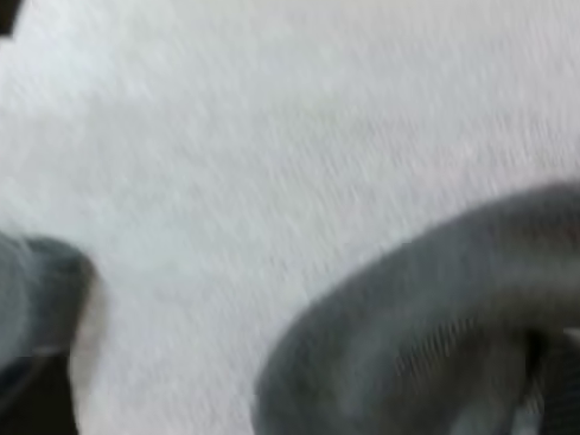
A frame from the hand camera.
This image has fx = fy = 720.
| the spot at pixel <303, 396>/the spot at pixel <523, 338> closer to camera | The spot at pixel <523, 338> |
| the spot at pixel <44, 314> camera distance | 421 millimetres |
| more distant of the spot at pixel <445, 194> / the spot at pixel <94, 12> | The spot at pixel <94, 12> |
